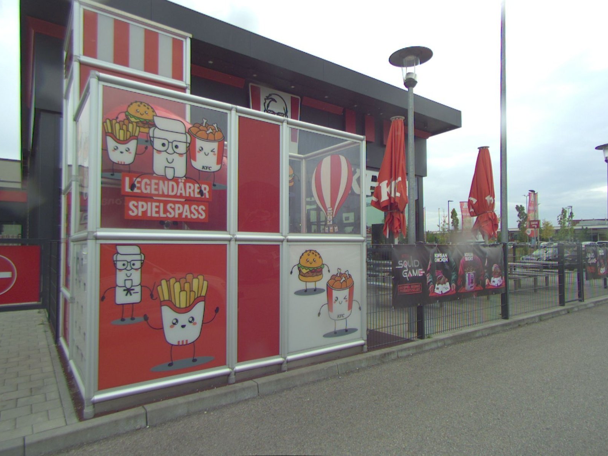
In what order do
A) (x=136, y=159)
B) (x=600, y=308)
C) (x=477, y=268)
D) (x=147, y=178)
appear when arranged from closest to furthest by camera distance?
(x=147, y=178), (x=136, y=159), (x=477, y=268), (x=600, y=308)

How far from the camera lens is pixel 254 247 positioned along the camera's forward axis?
371 centimetres

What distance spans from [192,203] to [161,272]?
0.65m

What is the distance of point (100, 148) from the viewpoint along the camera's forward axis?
289 centimetres

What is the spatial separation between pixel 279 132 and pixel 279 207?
0.76 m

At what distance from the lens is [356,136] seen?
463 centimetres

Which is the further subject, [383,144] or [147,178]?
[383,144]

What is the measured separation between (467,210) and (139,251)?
11.1m

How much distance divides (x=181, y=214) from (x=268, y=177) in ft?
3.24

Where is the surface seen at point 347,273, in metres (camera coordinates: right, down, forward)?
(0.52, 0.52, 4.47)

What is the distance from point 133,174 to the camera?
3.57 meters

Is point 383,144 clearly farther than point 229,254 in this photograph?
Yes

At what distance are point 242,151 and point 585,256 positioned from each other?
9277mm

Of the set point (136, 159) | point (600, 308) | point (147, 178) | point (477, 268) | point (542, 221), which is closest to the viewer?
point (147, 178)

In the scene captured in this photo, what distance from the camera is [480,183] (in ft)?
38.9

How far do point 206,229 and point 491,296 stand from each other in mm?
7565

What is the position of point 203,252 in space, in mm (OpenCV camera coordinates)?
(-923, 216, 3401)

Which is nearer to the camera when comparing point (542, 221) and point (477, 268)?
point (477, 268)

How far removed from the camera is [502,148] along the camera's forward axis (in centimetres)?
702

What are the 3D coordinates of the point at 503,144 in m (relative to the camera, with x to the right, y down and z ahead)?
(3.68, -1.49, 7.14)

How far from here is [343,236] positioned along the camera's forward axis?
4448 mm

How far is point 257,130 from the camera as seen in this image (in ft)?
12.3

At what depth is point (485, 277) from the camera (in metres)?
6.26
